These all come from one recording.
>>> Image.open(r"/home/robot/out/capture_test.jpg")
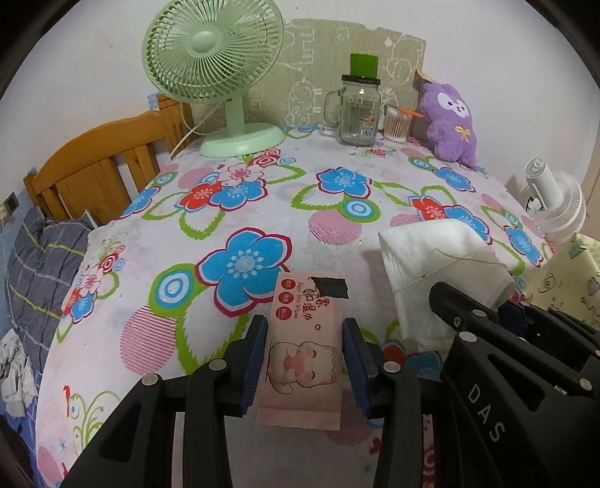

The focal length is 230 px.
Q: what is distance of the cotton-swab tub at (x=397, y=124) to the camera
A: approximately 40.3 cm
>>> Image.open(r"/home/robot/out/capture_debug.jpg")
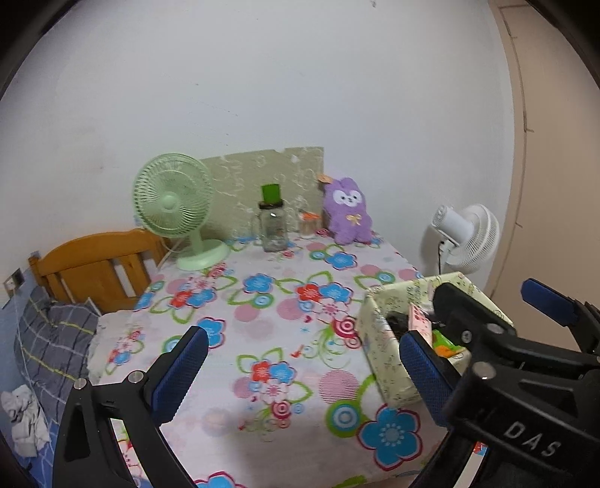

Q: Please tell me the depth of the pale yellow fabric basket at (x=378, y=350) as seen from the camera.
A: approximately 26.9 cm
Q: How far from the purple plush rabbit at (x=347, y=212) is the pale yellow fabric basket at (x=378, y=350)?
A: approximately 46.8 cm
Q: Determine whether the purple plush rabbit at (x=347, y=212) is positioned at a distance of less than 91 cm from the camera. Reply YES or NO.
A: YES
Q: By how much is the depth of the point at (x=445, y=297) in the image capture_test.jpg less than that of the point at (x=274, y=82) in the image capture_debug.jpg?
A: 44.5 cm
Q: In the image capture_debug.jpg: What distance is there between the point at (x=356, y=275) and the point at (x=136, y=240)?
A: approximately 72.5 cm
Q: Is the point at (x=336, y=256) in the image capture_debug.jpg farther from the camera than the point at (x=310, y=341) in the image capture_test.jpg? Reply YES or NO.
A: YES
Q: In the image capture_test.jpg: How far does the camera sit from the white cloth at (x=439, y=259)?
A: approximately 11.4 cm
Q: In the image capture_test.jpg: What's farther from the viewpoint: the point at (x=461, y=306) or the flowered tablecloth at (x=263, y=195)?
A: the flowered tablecloth at (x=263, y=195)
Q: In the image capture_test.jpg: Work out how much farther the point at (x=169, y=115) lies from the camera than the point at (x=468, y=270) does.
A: approximately 29.2 cm
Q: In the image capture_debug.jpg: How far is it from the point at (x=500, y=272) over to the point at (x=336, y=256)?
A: approximately 109.9 cm
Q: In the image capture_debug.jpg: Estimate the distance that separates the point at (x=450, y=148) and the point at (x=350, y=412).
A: approximately 97.6 cm
